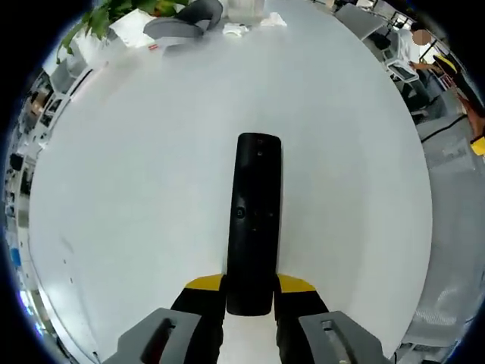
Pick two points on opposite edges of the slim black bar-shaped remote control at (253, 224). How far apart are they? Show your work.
Actual size ~ 3.7 cm
Endpoints: (229, 223), (279, 226)
Apparent size = sqrt((279 - 229)**2 + (226 - 223)**2) = 50 px
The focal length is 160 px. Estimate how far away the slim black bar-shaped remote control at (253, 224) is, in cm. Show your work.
Depth = focal length * actual size / apparent size = 160 * 3.7 / 50 = 11.8 cm
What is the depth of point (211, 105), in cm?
14.8
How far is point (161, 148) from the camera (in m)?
0.139
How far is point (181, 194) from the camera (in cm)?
13.2
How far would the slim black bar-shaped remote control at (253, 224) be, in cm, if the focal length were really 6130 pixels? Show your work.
Depth = focal length * actual size / apparent size = 6130 * 3.7 / 50 = 453.6 cm
